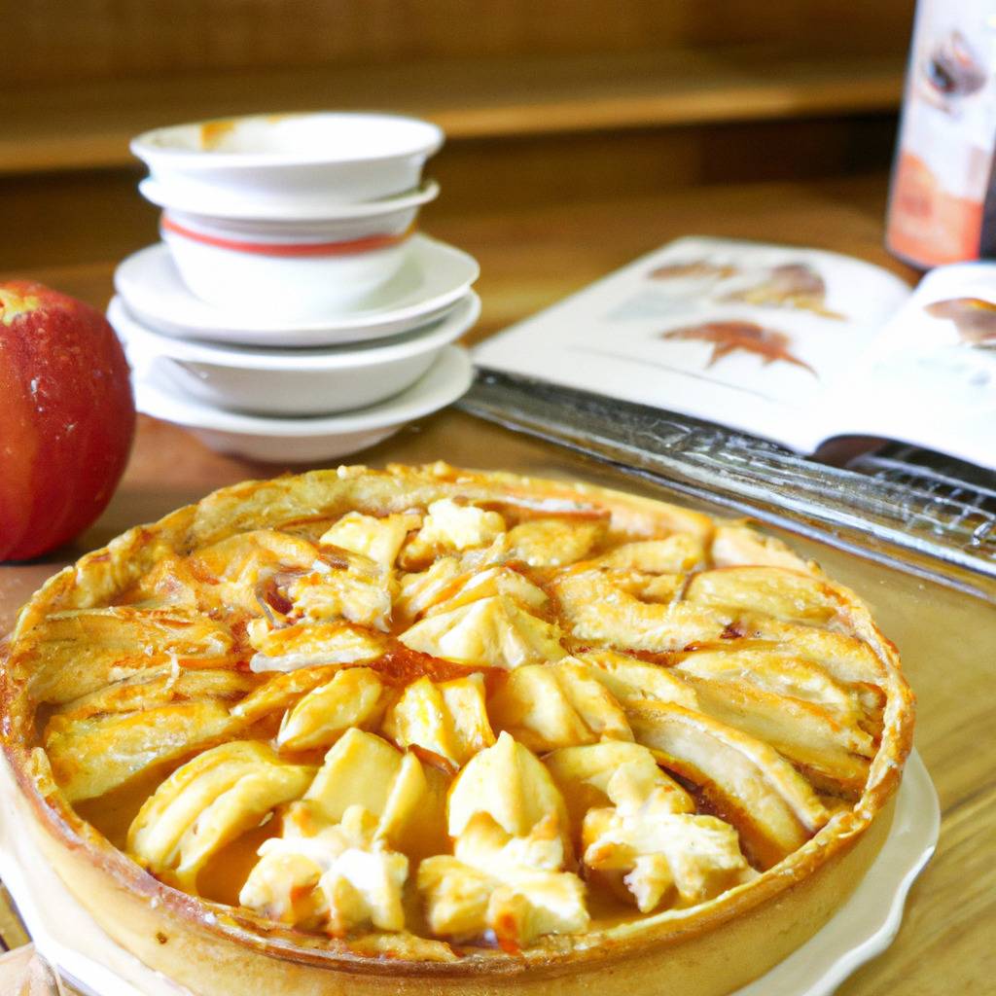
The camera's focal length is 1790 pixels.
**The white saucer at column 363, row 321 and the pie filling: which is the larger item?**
The pie filling comes out bigger.

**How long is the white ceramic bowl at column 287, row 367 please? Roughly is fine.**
Around 120 millimetres long.

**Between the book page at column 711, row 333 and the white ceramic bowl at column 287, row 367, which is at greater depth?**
The book page is further away.

